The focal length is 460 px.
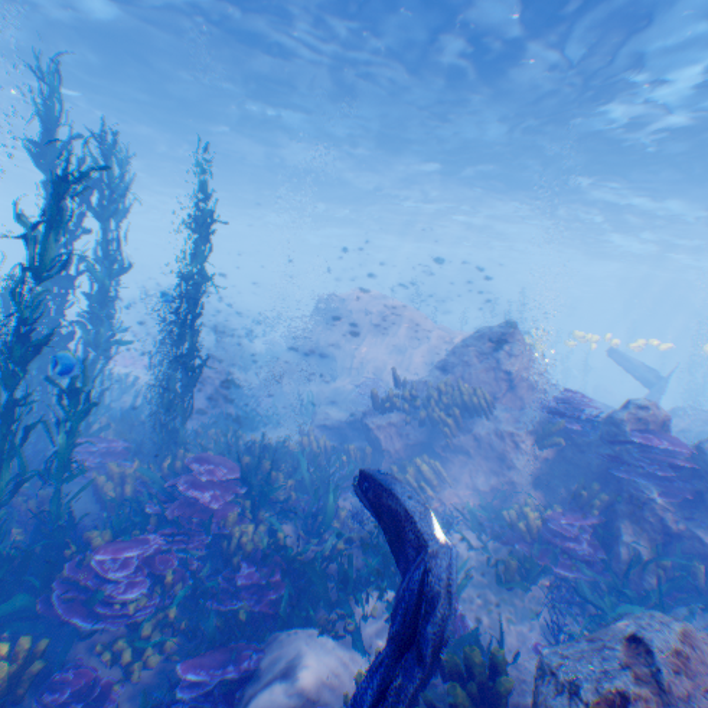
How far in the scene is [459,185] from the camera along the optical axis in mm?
26029

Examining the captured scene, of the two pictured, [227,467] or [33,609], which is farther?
[227,467]

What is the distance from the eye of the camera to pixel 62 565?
713cm

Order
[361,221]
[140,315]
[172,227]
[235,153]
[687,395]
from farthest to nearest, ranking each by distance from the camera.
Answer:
[140,315] → [172,227] → [361,221] → [687,395] → [235,153]

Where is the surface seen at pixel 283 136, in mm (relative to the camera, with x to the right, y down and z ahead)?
(-3497, -10893, 22131)

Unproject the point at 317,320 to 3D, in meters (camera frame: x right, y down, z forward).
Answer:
(-1.68, -1.67, 21.73)

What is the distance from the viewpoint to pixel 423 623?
3730 millimetres

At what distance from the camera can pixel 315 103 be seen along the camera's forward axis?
1797 cm

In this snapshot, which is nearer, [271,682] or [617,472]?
[271,682]

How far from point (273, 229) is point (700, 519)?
4886 centimetres

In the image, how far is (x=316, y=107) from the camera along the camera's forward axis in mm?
18363

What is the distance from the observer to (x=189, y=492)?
7950 millimetres

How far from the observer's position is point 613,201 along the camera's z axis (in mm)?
25056

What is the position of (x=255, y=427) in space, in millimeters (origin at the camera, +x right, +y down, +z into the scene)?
(-3411, 2478, 16549)

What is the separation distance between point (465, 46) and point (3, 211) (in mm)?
77708

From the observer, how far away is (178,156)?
28.0m

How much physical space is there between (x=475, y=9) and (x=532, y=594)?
526 inches

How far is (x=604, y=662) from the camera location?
3664 millimetres

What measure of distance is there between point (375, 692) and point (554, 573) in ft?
18.2

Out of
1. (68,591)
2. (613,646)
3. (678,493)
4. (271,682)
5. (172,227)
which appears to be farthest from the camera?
(172,227)

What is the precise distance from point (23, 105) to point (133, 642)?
27.0 meters

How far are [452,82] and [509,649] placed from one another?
1577cm
